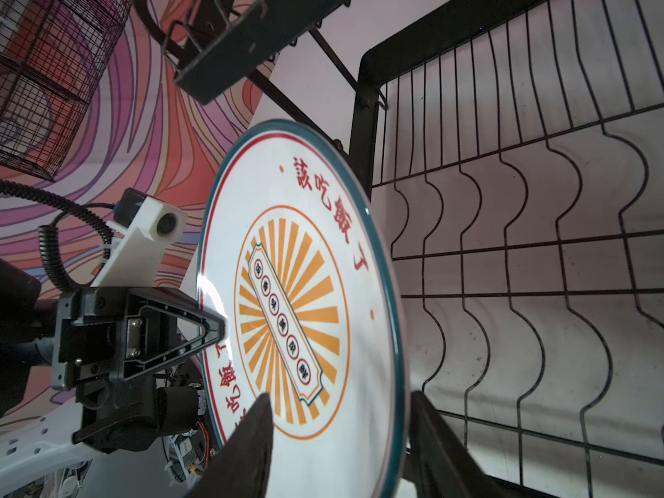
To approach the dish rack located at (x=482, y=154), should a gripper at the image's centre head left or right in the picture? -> Right.
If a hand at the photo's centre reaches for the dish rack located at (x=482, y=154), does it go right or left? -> Right.
